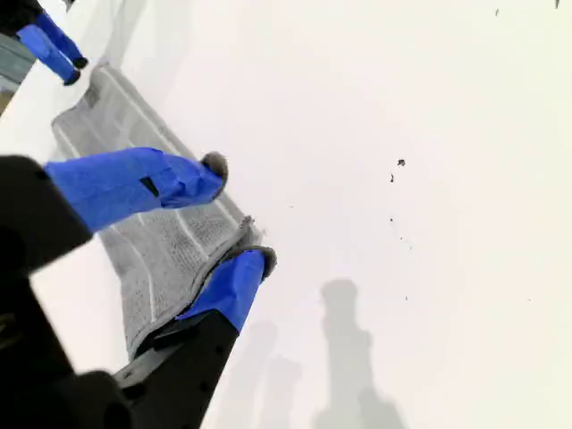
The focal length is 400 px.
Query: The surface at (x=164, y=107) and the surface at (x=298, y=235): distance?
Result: Around 18.6 cm
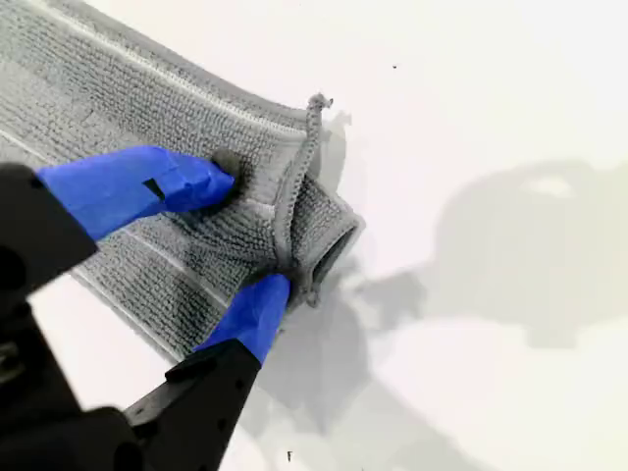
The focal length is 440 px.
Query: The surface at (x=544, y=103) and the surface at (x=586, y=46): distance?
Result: Around 1.7 cm
